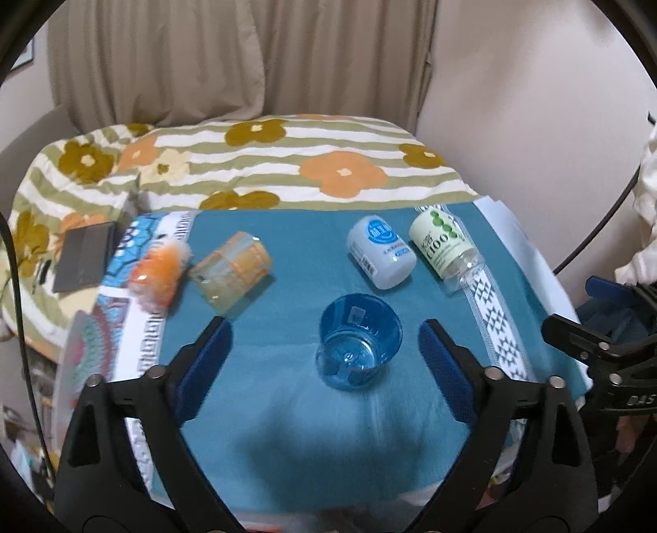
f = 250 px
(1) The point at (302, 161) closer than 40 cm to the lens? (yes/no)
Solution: no
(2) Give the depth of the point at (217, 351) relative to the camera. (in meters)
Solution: 0.091 m
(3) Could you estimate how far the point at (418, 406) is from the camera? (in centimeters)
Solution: 21.0 cm
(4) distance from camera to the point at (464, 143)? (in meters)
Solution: 0.963 m
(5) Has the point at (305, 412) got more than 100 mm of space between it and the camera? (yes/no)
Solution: yes
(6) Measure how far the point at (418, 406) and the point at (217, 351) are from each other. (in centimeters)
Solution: 21.6 cm
